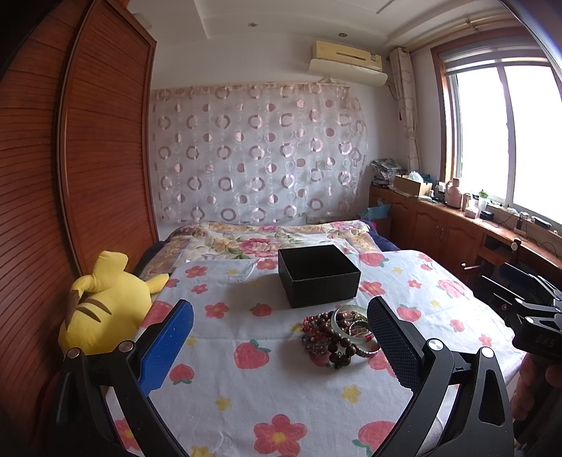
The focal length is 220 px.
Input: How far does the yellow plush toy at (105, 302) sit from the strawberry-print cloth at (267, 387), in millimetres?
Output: 544 mm.
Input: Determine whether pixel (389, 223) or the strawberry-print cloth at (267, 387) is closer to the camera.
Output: The strawberry-print cloth at (267, 387).
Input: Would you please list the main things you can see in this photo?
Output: Bed, plush toy, black box, beaded jewellery, wardrobe, curtains, air conditioner, window, wooden cabinets, gripper.
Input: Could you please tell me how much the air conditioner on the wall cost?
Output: Sorry, the photo can't show that.
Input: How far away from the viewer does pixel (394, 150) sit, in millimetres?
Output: 2183 mm.
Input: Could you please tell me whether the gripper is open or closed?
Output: The gripper appears to be open.
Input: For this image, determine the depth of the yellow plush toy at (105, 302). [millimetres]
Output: 453 mm.
